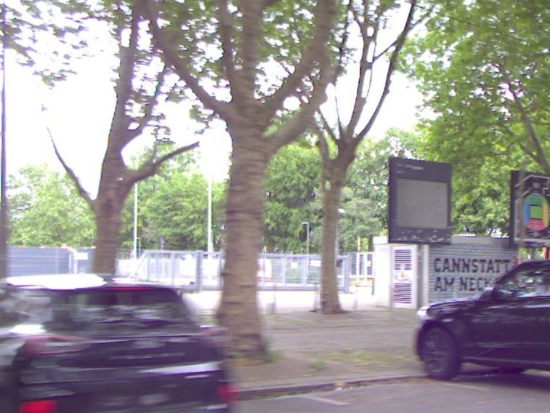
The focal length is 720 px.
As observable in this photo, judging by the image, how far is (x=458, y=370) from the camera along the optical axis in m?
11.4

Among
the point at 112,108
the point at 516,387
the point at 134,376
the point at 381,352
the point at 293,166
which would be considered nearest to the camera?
the point at 134,376

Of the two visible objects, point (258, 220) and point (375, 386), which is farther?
point (258, 220)

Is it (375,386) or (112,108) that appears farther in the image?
(112,108)

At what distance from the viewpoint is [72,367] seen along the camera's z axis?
4616 mm

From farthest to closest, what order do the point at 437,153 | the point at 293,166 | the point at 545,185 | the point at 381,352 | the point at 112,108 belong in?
the point at 293,166 → the point at 437,153 → the point at 545,185 → the point at 112,108 → the point at 381,352

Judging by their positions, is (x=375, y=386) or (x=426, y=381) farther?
(x=426, y=381)

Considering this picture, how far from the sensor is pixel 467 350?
35.2 ft

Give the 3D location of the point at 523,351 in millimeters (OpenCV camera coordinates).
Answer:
(3483, 1956, 9998)

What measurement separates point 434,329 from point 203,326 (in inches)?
263

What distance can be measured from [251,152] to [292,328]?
5764 millimetres

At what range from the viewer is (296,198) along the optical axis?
2660 inches

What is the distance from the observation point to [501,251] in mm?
28125

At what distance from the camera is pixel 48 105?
20.9m

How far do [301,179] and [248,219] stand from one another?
178 ft

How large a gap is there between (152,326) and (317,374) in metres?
5.82

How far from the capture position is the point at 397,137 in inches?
2521

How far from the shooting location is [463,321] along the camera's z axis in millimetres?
10714

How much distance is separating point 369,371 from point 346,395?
2.13 meters

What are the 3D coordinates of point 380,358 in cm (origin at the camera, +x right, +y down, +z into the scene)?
(182, 252, 1225)

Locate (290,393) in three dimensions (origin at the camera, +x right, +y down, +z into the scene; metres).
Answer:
(0.20, 2.33, 9.17)

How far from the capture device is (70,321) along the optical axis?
489cm

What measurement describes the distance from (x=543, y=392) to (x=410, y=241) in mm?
17539
